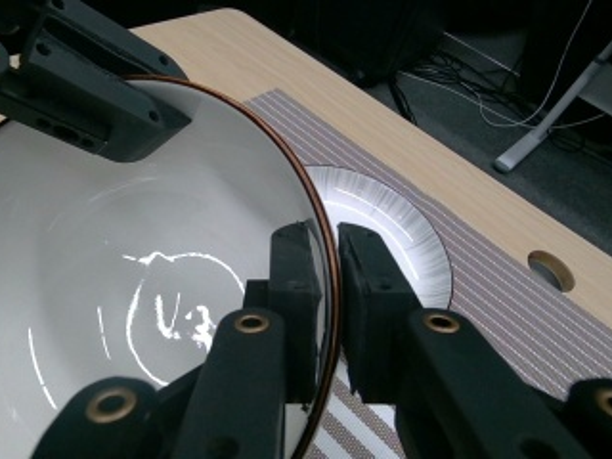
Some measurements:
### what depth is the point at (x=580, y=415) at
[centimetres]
Looks like 5.2 cm.

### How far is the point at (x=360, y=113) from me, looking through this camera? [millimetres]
About 523 mm from the camera.

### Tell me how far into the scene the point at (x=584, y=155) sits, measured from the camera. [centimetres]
Close to 199.2 cm.

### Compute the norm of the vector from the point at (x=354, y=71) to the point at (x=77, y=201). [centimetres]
Around 183.0 cm.

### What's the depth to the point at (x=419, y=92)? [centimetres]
The depth is 195.4 cm.

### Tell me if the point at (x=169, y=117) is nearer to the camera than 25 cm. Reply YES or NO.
YES

